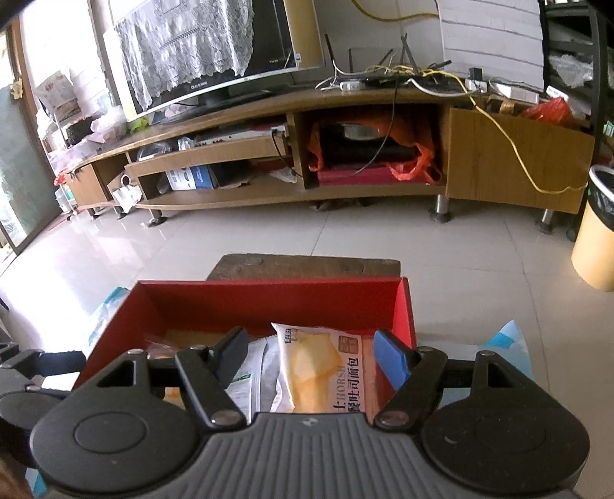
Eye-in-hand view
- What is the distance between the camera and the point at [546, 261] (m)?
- 0.610 m
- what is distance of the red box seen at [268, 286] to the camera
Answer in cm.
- 25.3 cm
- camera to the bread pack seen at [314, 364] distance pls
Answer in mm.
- 214 mm
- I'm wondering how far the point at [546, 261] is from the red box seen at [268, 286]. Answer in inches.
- 31.4 in
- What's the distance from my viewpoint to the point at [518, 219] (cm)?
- 75.5 cm
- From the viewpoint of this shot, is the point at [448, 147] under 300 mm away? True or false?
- False
